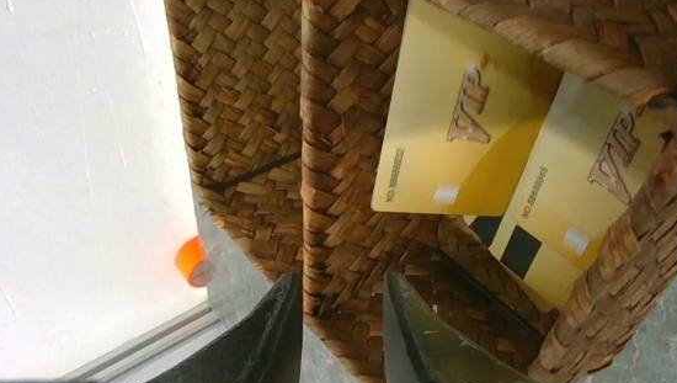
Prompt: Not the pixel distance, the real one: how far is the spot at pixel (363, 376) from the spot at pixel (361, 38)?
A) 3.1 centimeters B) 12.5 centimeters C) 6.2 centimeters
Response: B)

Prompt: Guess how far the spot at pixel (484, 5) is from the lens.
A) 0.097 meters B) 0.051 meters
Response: A)

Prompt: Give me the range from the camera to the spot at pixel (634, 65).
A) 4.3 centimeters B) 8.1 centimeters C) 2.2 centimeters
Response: B)

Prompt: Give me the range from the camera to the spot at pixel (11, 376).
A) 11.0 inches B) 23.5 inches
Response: B)

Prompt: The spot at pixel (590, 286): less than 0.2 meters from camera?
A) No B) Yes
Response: B)

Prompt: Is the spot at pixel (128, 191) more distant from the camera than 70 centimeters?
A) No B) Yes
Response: A)

